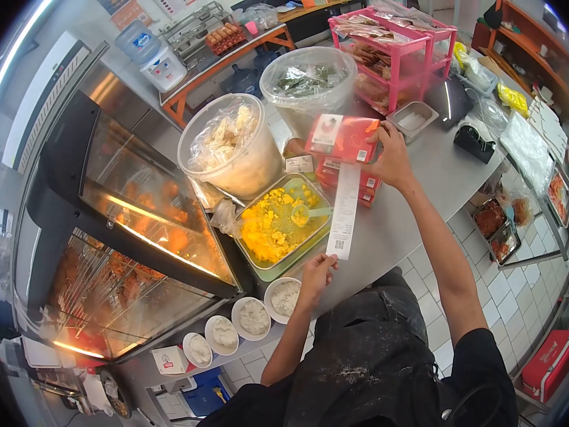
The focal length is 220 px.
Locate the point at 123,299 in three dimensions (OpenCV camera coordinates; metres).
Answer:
(-0.563, 0.289, 0.563)

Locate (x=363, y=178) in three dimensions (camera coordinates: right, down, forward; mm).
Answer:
(204, -91, 535)

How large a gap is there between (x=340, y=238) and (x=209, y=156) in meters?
0.42

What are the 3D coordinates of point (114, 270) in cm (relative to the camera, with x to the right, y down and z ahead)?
(-47.1, 15.1, 45.4)

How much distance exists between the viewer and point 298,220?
65.2cm

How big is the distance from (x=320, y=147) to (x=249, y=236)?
0.33 metres

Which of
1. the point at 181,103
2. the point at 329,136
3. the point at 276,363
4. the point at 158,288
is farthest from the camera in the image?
the point at 181,103

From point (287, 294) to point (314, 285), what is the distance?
0.16m

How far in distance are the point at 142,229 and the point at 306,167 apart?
523mm

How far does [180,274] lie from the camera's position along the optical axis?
404 millimetres

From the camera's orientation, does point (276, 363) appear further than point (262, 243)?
No

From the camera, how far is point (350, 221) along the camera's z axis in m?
0.52

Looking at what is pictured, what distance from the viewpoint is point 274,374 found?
38.9cm

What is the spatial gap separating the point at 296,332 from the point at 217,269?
0.28 metres

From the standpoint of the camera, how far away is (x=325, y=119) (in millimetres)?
505

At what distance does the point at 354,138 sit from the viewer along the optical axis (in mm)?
459

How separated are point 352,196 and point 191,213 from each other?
0.48 m

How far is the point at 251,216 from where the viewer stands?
0.69 metres

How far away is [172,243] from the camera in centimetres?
54.1

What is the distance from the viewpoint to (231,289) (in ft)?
1.74

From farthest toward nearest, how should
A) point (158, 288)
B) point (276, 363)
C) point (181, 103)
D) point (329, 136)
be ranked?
point (181, 103)
point (158, 288)
point (329, 136)
point (276, 363)

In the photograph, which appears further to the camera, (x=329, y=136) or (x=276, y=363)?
(x=329, y=136)
